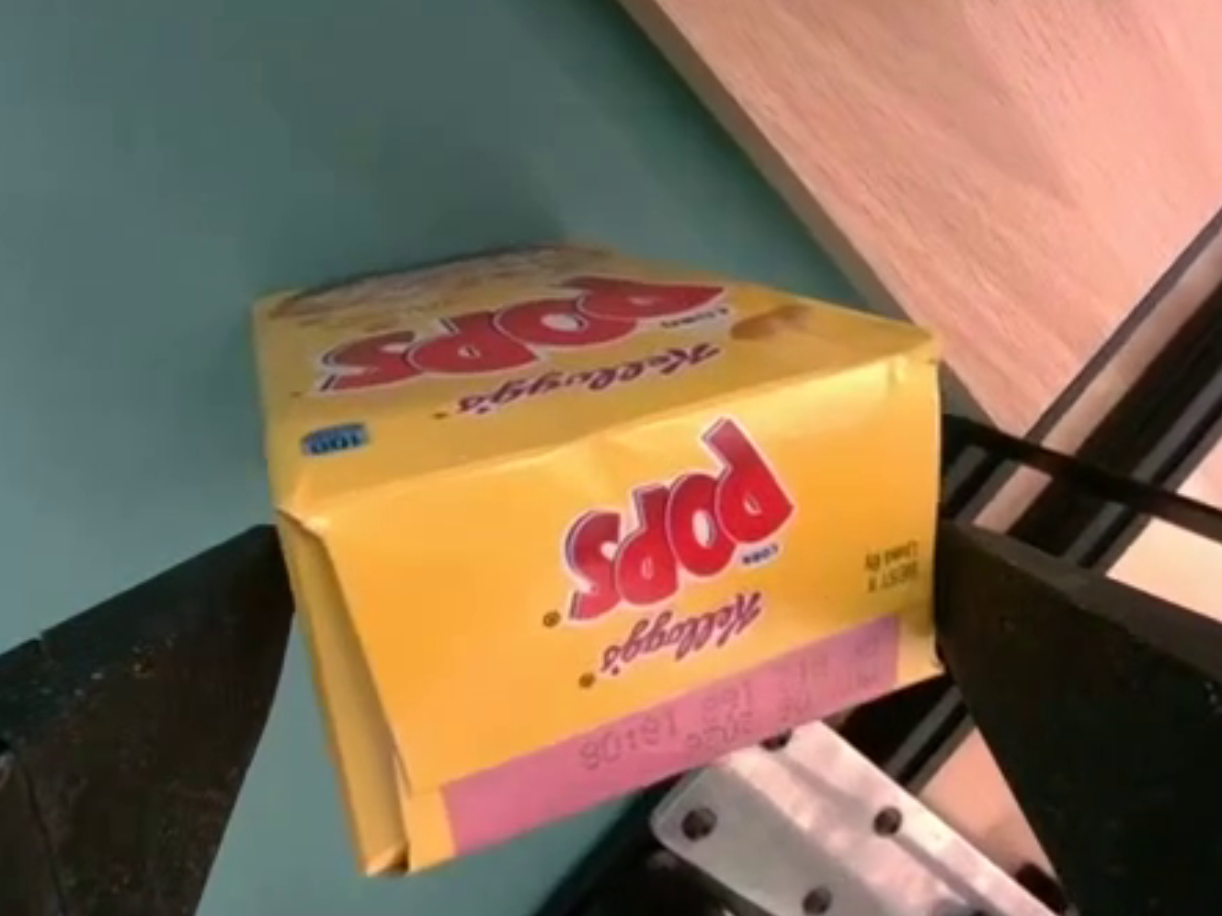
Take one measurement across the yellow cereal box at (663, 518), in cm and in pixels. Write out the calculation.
Physical span ≈ 7.5 cm
Endpoints: (296, 592), (937, 464)
Apparent span = sqrt((937 - 296)^2 + (592 - 464)^2) = 654 px
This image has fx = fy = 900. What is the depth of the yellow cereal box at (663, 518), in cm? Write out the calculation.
Distance = focal length * physical span / apparent span = 900 * 7.5 / 654 = 10.3 cm
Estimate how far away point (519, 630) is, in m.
0.097
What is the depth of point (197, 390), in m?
0.194
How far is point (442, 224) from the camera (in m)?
0.201
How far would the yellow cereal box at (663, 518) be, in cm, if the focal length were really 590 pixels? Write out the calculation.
Distance = focal length * physical span / apparent span = 590 * 7.5 / 654 = 6.8 cm
